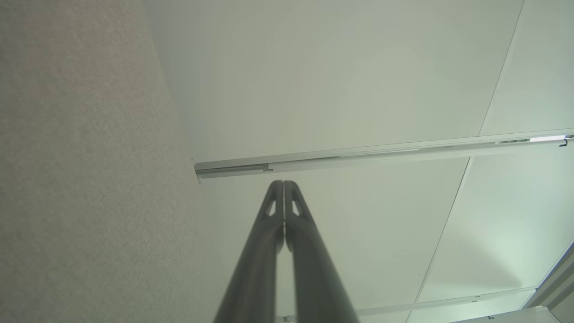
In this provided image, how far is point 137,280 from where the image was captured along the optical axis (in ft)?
0.72

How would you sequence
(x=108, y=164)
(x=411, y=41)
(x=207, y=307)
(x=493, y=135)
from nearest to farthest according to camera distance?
(x=108, y=164), (x=207, y=307), (x=411, y=41), (x=493, y=135)

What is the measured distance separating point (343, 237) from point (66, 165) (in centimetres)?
90.0

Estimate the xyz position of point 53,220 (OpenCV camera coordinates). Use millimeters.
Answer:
(-158, 45, 144)

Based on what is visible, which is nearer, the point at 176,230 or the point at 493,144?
the point at 176,230

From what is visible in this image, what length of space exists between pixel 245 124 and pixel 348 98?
305 millimetres

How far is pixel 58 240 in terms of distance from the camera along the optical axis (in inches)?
5.73

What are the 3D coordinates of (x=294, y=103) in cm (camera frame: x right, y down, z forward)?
(2.7, -14.7, 62.8)

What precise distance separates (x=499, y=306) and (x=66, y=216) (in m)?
1.93

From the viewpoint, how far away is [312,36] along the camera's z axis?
1.780 ft

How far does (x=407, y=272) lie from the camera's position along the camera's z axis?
1015 millimetres

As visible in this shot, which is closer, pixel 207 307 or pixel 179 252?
pixel 179 252

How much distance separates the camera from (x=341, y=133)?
0.68m

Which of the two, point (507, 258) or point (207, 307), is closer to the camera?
point (207, 307)

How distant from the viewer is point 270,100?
62.1cm

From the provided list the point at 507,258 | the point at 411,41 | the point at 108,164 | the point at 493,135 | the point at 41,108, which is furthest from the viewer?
the point at 507,258

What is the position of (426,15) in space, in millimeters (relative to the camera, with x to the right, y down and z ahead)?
(349, -344, 527)

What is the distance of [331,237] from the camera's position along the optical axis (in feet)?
2.93

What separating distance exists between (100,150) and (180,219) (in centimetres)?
16.9

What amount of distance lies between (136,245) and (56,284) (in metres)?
0.08

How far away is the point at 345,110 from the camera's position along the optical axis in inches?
25.22

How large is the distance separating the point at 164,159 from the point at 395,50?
59.1 centimetres

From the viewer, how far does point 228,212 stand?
2.679 feet
